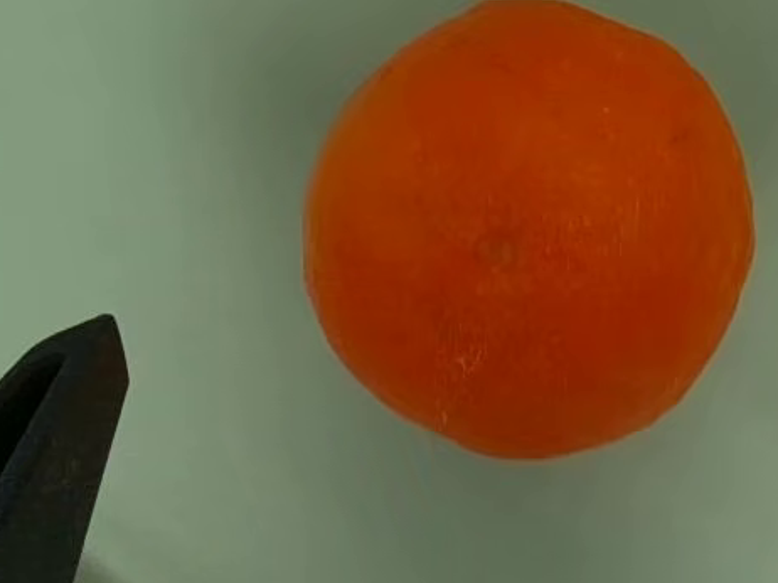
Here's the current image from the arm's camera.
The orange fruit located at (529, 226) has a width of 2.7 in.
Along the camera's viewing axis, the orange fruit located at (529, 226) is 6.0 in out.
